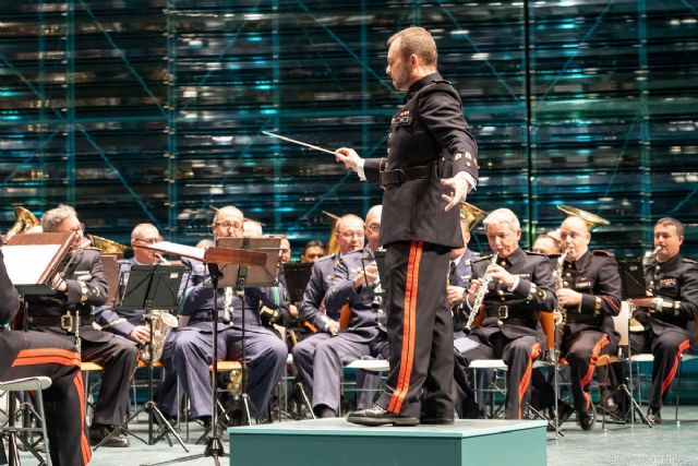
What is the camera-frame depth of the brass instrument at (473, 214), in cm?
1381.6
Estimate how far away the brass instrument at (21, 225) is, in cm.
1559.0
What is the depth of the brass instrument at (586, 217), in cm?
1427.6
